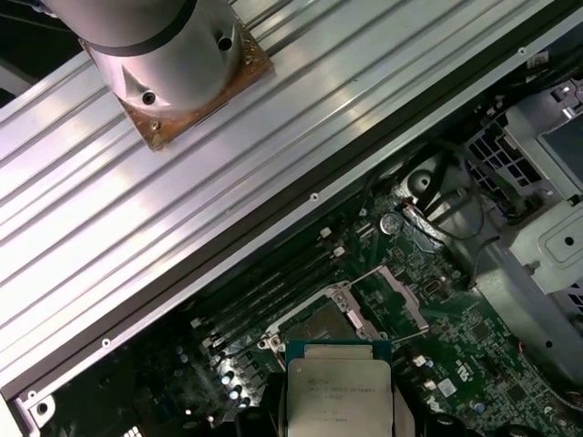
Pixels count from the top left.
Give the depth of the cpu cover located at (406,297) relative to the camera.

27.7cm

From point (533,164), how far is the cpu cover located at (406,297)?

13.2cm

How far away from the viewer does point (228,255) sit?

19.4cm

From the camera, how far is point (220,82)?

36.5cm

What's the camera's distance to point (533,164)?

25.7cm

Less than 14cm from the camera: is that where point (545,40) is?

No

